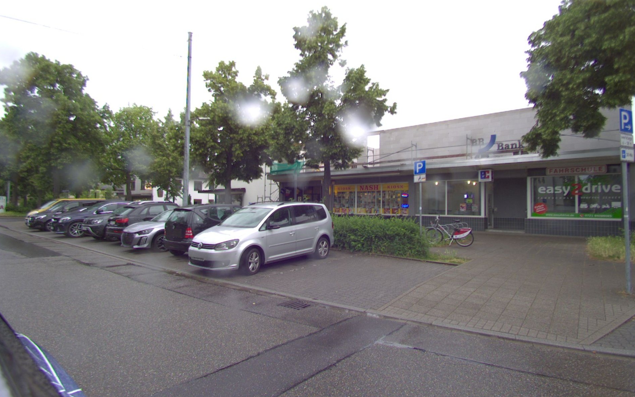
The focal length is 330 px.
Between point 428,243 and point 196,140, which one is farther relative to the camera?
point 196,140

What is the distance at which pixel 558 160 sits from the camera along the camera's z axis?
15671 mm

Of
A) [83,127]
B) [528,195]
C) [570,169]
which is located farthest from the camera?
[83,127]

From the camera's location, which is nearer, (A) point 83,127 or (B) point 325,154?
(B) point 325,154

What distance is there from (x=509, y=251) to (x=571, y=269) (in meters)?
3.56

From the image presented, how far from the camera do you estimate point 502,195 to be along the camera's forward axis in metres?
19.3

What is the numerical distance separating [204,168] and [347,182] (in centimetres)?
995

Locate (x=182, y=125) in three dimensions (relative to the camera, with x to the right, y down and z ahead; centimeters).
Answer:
(-933, -486, 2279)

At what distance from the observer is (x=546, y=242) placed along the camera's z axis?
13722mm

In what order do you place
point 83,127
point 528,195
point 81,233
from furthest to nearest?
point 83,127 → point 528,195 → point 81,233

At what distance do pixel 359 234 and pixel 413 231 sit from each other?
1.63 meters

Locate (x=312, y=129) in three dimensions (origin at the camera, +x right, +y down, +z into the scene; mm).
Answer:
(-303, -3885, 19457)

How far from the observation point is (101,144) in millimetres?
28737

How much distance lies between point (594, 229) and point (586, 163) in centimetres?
298

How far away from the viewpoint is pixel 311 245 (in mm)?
9198

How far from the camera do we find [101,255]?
432 inches

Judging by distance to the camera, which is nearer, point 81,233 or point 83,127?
point 81,233

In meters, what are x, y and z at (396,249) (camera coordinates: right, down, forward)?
(2.38, 1.50, 10.10)

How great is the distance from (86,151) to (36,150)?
130 inches

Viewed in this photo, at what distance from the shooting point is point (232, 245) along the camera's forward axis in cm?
735

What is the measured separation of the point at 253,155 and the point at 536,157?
1692 cm

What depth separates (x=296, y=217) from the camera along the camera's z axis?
8.78m

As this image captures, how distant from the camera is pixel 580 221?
15907mm
